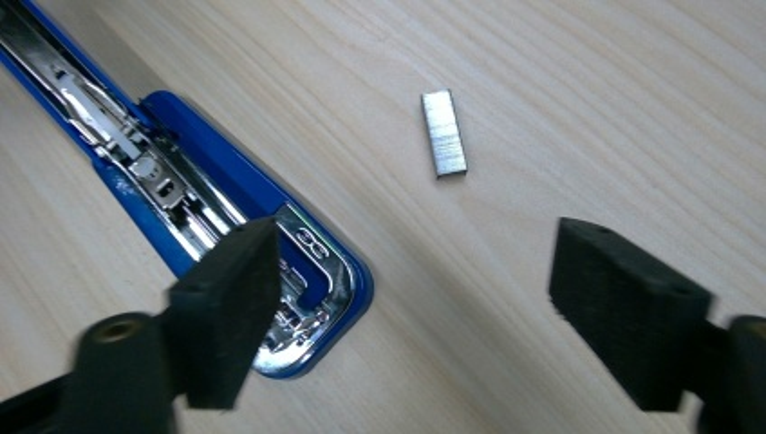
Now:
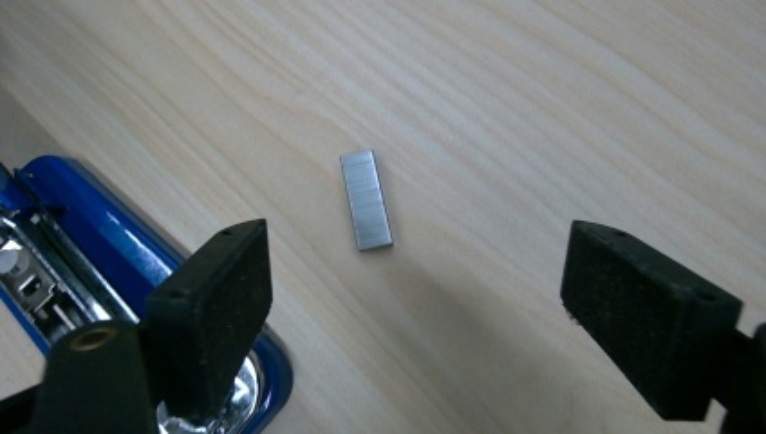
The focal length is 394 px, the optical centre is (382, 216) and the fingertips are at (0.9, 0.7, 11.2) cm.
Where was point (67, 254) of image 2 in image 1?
[188, 167]
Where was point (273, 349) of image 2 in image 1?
[360, 262]
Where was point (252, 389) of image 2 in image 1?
[347, 289]
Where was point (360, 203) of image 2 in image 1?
[438, 136]
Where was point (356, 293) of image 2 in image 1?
[432, 216]
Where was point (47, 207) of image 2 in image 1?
[168, 130]
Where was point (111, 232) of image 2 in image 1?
[216, 154]
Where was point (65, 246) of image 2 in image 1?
[184, 163]
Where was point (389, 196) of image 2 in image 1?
[463, 131]
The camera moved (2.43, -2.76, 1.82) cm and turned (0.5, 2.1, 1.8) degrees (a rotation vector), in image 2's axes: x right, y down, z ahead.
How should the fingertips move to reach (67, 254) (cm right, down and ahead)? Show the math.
Same point in image 1: (188, 167)
Lens distortion: small
With the camera's turn undone = (188, 167) rotated by (-0.5, -2.1, -1.8) degrees = (168, 176)
Disparity in x = 168 - 67 = 101 px
Pixels from centre = 168 - 382 = -214 px
Depth = (focal length * move right - pixels from centre * move ahead) / disparity = (394 * 2.43 - (-214) * 1.82) / 101 = (957.42 - (-389.48)) / 101 = 1346.9 / 101 = 13.3 cm
Right of the camera = (x - centre x) * depth / focal length = (67 - 382) * 13.3 / 394 = -10.6 cm
Down from the camera = (y - centre y) * depth / focal length = (254 - 216) * 13.3 / 394 = 1.3 cm
From the fingertips = (right, down, depth) - fingertips = (-10.6, 1.3, 13.3) - (0.9, 0.7, 11.2) = (-11.5, 0.6, 2.1) cm
Would closing now pinch that exact spot? no
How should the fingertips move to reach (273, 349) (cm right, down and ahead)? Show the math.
Same point in image 1: (360, 262)
Lens distortion: small
With the camera's turn undone = (360, 262) rotated by (-0.5, -2.1, -1.8) degrees = (347, 267)
Disparity in y = 267 - 349 = -82 px
Pixels from centre = 267 - 216 = 51 px
Depth = (focal length * move down - pixels from centre * move ahead) / disparity = (394 * (-2.76) - 51 * 1.82) / (-82) = (-1087.44 - 92.82) / (-82) = -1180.26 / (-82) = 14.4 cm
Right of the camera = (x - centre x) * depth / focal length = (273 - 382) * 14.4 / 394 = -4.0 cm
Down from the camera = (y - centre y) * depth / focal length = (349 - 216) * 14.4 / 394 = 4.9 cm
From the fingertips = (right, down, depth) - fingertips = (-4.0, 4.9, 14.4) - (0.9, 0.7, 11.2) = (-4.9, 4.2, 3.2) cm
Would closing now pinch that exact spot? no
